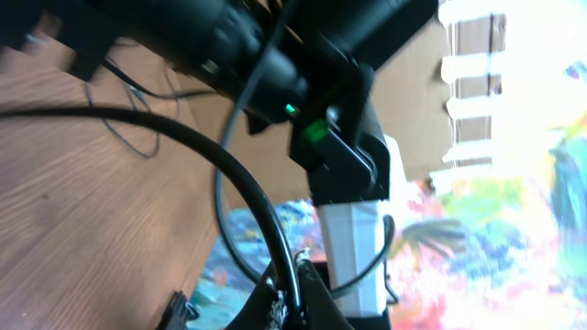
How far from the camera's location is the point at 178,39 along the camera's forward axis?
145 millimetres

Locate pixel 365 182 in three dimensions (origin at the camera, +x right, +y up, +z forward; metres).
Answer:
(0.048, -0.012, 0.203)

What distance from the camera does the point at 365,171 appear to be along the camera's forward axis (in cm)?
19.5

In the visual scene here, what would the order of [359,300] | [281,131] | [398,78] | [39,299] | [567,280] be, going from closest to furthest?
[359,300] < [39,299] < [398,78] < [281,131] < [567,280]

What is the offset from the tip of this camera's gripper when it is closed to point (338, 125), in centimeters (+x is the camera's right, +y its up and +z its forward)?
(2.9, 5.9, 9.2)

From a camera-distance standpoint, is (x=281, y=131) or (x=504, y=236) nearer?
(x=281, y=131)

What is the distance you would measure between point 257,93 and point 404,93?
737 mm

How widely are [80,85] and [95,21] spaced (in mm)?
491

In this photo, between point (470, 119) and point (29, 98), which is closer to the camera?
point (29, 98)

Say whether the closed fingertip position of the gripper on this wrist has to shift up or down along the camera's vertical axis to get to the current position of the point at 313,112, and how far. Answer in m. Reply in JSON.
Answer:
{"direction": "up", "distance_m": 0.067}

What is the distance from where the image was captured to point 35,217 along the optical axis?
0.41m

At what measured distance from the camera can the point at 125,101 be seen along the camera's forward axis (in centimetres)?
61.7

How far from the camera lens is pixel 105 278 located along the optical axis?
0.49 metres

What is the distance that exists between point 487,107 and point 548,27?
0.716 ft

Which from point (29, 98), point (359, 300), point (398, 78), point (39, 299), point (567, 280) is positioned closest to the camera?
point (359, 300)

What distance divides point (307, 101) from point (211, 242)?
754 mm

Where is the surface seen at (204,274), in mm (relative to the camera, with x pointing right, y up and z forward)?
(-373, -450, 1224)

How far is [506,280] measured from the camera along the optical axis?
1132 mm

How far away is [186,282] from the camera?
709mm

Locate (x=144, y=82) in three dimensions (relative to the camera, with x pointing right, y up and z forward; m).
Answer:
(-0.351, 0.193, 0.694)

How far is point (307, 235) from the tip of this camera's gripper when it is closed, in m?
1.03

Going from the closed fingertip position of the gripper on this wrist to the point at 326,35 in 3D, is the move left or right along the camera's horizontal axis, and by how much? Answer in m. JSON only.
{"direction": "right", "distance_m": 0.019}

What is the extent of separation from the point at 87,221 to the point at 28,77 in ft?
0.76

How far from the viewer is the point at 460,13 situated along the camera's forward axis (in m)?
0.72

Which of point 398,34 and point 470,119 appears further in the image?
point 470,119

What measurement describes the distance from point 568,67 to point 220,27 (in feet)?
3.21

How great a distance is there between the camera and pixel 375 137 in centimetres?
19.5
